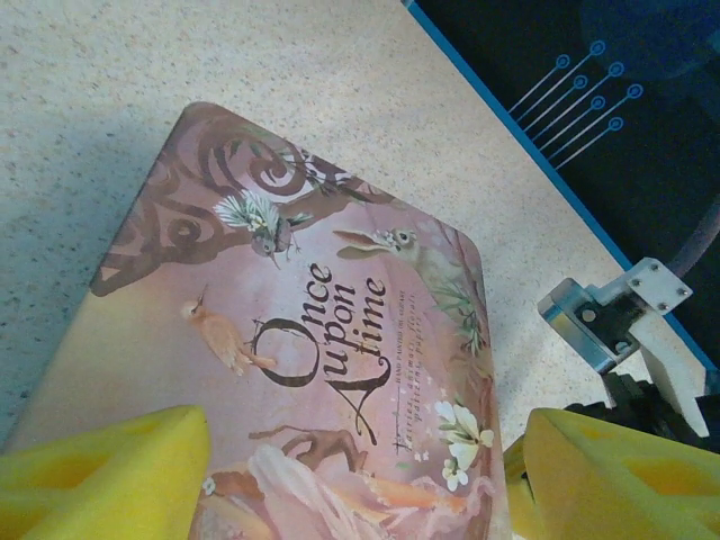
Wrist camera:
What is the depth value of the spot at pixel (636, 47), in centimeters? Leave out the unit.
53.8
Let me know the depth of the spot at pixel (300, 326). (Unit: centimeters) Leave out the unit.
17.1
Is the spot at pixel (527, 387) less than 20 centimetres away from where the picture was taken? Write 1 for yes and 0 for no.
0
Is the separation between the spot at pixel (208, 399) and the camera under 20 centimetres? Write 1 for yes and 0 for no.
1
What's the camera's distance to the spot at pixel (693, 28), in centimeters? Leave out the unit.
50.0
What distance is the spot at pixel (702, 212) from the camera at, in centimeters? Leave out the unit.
55.9
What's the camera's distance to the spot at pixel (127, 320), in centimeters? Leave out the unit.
13.8
